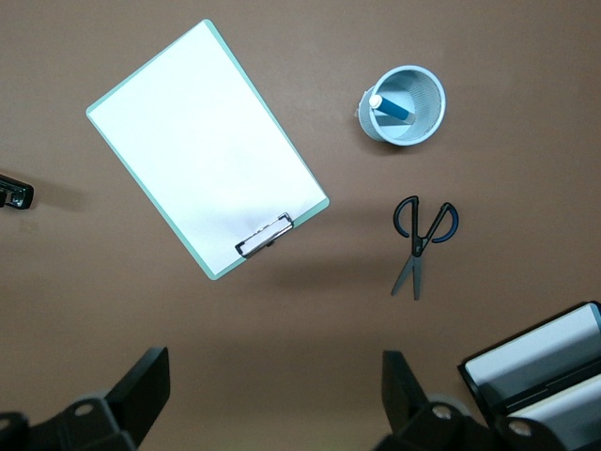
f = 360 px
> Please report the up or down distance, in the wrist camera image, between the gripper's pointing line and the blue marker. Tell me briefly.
Just 169 mm up.
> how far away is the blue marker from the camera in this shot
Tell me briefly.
It's about 406 mm away.
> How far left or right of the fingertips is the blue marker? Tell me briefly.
About 101 mm to the right, I think.
